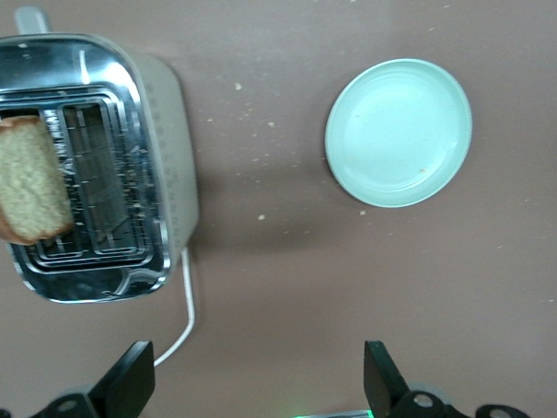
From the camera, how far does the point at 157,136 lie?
1.074 feet

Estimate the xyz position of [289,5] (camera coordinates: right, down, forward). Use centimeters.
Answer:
(1.4, -25.5, 44.6)

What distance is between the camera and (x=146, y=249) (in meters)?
0.343

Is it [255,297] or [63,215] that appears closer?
[63,215]

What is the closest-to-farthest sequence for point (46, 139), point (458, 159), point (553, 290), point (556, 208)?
point (46, 139) → point (458, 159) → point (556, 208) → point (553, 290)

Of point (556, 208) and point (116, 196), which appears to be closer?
point (116, 196)

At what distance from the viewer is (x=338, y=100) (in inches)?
18.08

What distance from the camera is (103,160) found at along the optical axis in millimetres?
317

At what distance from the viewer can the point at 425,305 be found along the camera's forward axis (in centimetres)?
58.6

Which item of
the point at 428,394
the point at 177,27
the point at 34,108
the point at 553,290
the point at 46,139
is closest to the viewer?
the point at 428,394

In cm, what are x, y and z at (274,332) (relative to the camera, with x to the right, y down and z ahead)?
(-0.6, 20.5, 58.8)

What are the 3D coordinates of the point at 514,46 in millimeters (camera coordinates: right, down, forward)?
(316, -218, 473)

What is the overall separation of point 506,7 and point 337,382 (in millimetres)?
623

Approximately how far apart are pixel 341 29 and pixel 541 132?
0.328m

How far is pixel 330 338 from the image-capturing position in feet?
1.956

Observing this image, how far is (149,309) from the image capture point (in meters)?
0.564

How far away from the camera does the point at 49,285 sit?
0.346 meters

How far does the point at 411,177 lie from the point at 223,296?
1.110 ft

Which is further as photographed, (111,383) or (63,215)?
(63,215)

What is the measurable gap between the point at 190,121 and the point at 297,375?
1.497 ft

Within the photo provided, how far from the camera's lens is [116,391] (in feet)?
0.381

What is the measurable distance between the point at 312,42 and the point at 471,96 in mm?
233

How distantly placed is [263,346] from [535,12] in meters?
0.620
